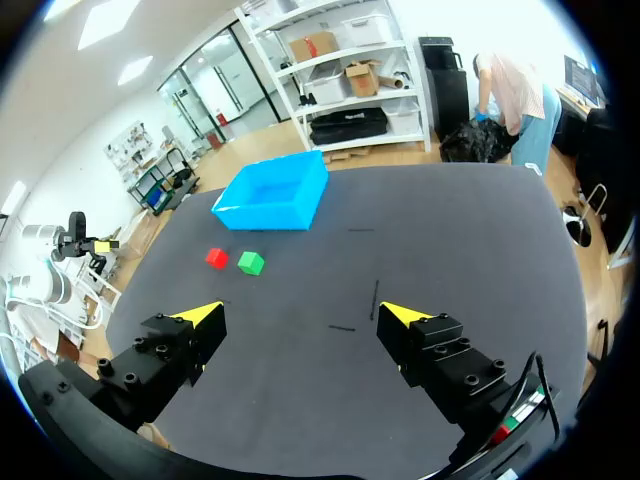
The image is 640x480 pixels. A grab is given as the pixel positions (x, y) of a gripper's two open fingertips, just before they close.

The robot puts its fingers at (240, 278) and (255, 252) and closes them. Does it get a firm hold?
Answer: Yes

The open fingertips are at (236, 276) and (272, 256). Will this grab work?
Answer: Yes

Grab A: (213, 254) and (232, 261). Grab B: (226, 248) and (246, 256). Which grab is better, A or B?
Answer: A

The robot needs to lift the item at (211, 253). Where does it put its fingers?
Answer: [[210, 271], [228, 250]]

